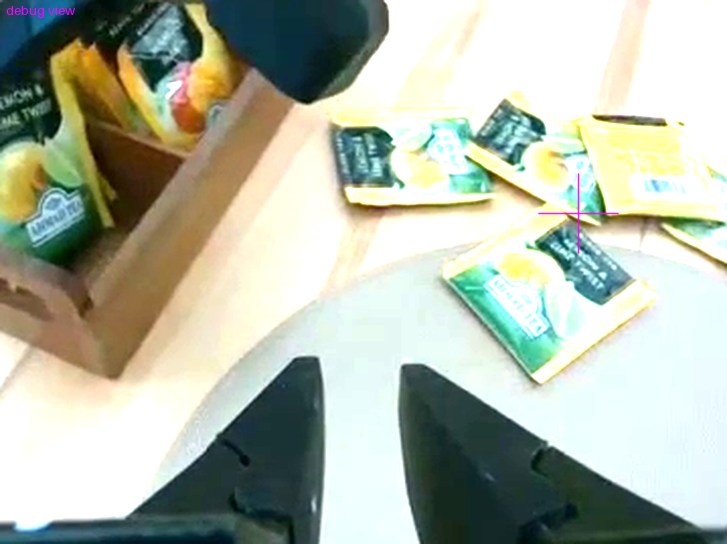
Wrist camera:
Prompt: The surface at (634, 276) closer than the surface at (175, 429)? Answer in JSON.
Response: {"result": false}

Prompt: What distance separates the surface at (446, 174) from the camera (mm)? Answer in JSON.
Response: {"result_mm": 335}

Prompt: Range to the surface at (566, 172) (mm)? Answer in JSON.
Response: {"result_mm": 347}

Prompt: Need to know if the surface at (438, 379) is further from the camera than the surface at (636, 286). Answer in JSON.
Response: {"result": false}

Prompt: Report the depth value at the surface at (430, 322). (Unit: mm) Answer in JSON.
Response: {"result_mm": 292}

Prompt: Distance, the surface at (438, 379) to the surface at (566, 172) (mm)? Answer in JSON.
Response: {"result_mm": 273}

